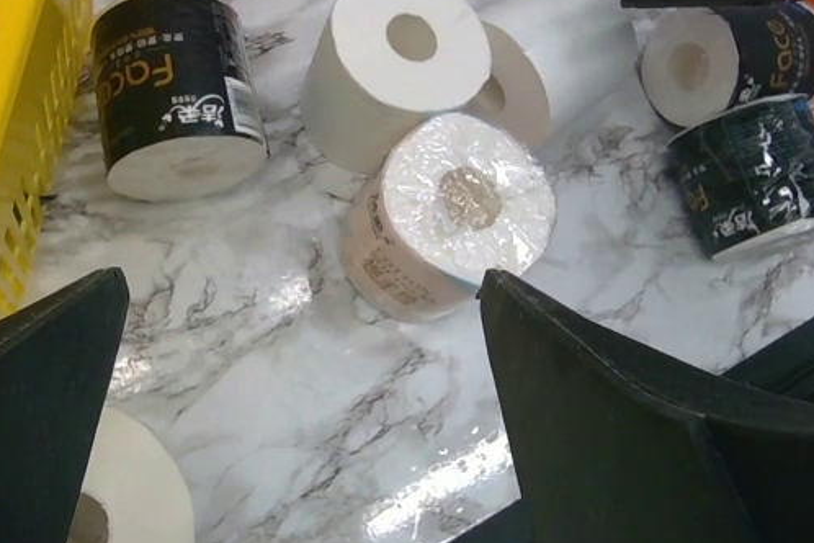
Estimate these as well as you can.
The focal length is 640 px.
Question: Is the wrapped roll at pixel (x=447, y=215) found on the right side of the jaws from the camera's view?
Answer: yes

Question: Camera view: the white roll at pixel (x=128, y=517) left or right of the gripper?
Answer: left

Question: Along the gripper's forward direction, how far do the fingertips have left to the wrapped roll at pixel (x=447, y=215)?
Answer: 15.1 centimeters

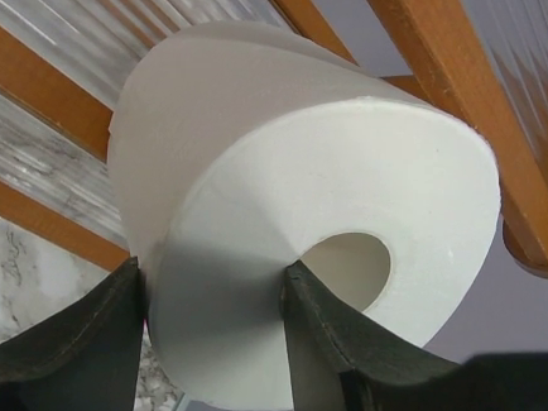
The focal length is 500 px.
Question: Is the white paper towel roll at pixel (x=332, y=186) found on the right side of the jaws from the camera's view?
Answer: yes

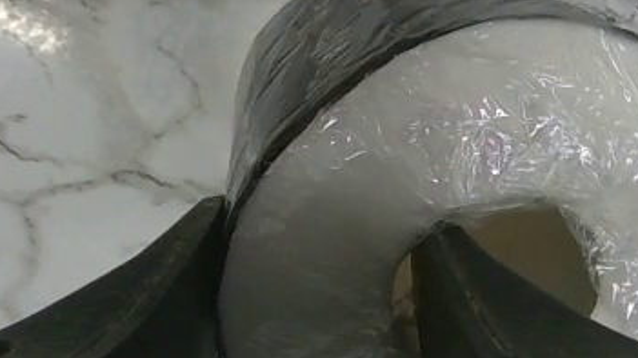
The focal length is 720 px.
Question: Is the black-wrapped roll at pixel (x=560, y=133) found on the right side of the jaws from the camera's view?
Answer: yes

